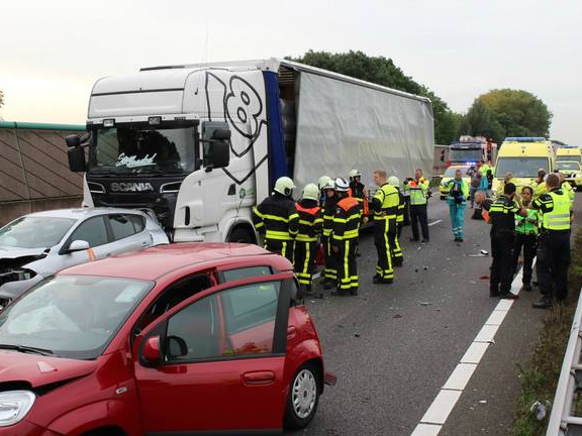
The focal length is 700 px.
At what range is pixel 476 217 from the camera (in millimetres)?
12959

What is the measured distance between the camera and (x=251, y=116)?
37.2 feet

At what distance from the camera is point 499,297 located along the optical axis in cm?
1036

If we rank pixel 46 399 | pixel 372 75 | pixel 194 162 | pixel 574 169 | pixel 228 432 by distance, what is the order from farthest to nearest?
pixel 372 75 > pixel 574 169 > pixel 194 162 > pixel 228 432 > pixel 46 399

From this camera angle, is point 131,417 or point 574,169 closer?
point 131,417

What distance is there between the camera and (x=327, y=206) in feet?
37.0

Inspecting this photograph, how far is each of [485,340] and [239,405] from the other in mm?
4282

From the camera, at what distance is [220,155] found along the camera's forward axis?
10112mm

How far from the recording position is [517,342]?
7.83 metres

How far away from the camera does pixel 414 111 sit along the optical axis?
2051 centimetres

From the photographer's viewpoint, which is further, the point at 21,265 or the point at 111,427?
the point at 21,265

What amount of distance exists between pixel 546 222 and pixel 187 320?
6603 mm

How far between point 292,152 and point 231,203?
2.39 meters

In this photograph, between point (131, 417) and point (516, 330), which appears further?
point (516, 330)

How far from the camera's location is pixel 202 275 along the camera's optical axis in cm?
475

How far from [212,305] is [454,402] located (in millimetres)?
2563

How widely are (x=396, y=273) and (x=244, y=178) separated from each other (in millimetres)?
3477

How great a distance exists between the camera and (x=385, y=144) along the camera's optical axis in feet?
57.8

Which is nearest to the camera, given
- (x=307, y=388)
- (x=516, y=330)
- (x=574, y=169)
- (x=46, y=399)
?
(x=46, y=399)

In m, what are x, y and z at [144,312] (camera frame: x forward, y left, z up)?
(4.31, 0.90, -0.58)

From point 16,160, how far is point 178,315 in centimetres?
1245

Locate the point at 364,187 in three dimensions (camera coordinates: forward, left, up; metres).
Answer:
(15.12, -1.59, 0.67)

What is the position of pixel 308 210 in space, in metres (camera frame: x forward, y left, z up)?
(10.56, -0.27, 0.12)
